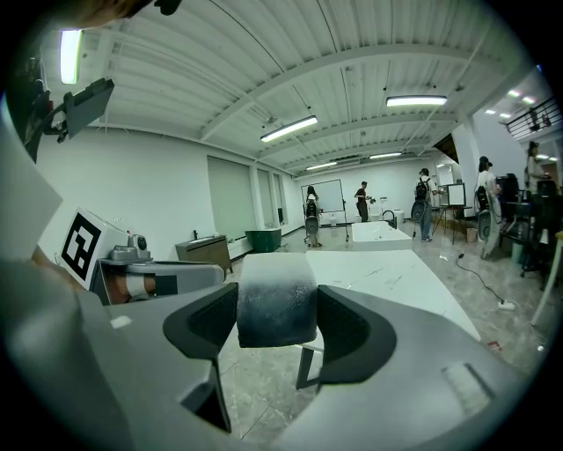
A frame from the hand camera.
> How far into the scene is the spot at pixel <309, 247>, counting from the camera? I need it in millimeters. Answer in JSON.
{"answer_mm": 3304}
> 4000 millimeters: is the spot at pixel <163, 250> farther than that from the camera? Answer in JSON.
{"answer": false}
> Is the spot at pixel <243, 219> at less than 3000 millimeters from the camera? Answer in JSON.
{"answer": false}
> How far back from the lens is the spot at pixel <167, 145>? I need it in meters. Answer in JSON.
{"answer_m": 1.799}
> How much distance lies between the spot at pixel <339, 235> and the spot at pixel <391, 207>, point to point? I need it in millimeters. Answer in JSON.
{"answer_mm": 2394}
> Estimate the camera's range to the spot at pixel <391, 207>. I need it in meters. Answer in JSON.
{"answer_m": 4.041}
